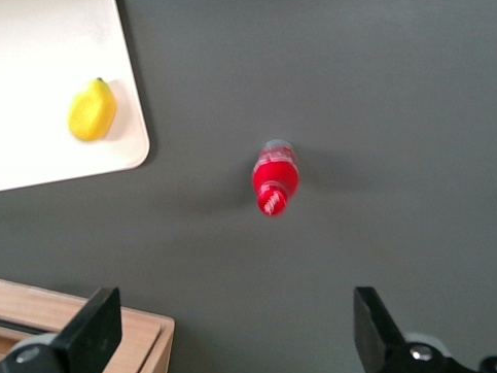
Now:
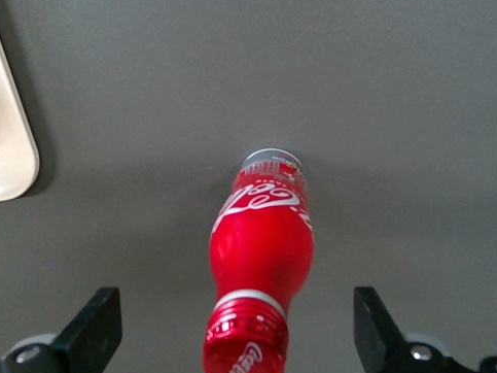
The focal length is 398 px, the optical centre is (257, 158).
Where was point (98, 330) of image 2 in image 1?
on the gripper
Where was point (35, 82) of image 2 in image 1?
[150, 103]
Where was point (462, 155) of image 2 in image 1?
[382, 144]
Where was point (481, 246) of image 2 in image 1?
[395, 197]
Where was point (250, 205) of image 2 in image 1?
[270, 159]
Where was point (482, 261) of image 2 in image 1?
[396, 205]
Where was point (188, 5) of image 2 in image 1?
[235, 64]
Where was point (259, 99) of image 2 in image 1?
[272, 113]
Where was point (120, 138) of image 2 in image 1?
[195, 134]
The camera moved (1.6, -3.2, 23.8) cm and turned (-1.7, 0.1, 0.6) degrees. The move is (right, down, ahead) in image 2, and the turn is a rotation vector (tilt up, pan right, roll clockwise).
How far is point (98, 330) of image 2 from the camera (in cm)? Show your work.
Match in image 1: it moves with the camera, so can't triangulate
Depth ≈ 12.3 cm
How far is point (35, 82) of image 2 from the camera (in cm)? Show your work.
Match in image 1: (150, 103)
Lens distortion: small
With the camera's turn undone = (150, 103) rotated by (1.7, -0.1, -0.6) degrees = (148, 92)
Shift in x = 148 - 35 = 113 px
Pixels from centre = 148 - 257 = -109 px
Depth = (focal length · move right - pixels from centre · move ahead) / shift = (398 · 1.6 - (-109) · 23.8) / 113 = (636.8 - (-2594.2)) / 113 = 3231 / 113 = 28.6 cm
